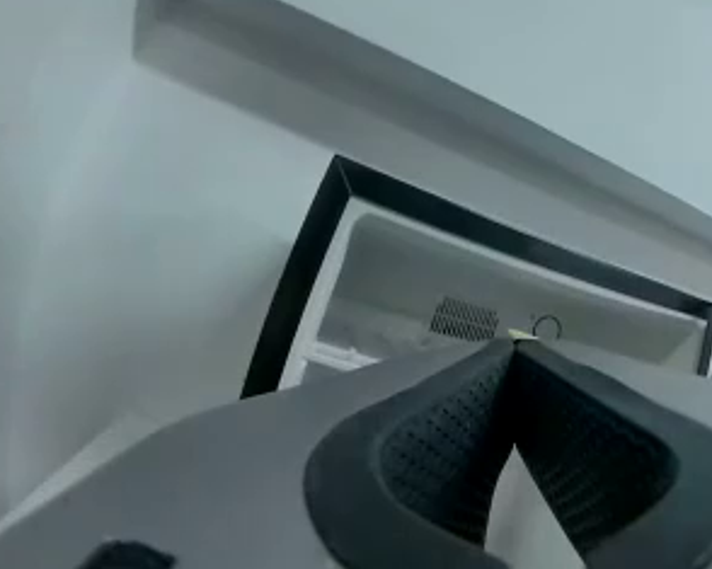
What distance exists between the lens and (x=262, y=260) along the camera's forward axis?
674 mm

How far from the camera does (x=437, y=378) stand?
96mm

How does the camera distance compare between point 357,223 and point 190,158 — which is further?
point 190,158

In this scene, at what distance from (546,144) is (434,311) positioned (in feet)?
1.236

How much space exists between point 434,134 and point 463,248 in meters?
0.479

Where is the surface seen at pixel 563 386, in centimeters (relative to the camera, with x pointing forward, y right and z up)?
(8.5, 4.9, -2.9)

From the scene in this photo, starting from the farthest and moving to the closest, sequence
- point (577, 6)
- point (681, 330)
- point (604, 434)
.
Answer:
1. point (577, 6)
2. point (681, 330)
3. point (604, 434)

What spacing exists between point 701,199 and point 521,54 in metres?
0.518

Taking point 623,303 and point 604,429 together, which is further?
point 623,303

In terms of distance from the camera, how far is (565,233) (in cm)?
68.7

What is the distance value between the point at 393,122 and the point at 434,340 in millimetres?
412

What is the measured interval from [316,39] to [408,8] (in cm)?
17.1

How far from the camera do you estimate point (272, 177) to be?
25.99 inches

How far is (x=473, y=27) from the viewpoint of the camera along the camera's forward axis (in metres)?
0.482

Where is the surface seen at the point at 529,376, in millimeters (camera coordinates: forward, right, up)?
(100, 47, -29)

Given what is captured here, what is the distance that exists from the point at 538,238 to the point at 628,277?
0.101 metres

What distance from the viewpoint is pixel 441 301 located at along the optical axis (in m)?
0.476

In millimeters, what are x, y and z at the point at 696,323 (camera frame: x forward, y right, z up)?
(277, 330, -68)

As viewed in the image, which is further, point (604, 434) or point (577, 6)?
point (577, 6)

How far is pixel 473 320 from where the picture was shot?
0.483m

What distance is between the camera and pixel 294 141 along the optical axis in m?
0.654

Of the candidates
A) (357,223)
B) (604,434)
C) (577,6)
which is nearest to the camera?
(604,434)

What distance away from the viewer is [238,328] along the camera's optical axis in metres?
0.686
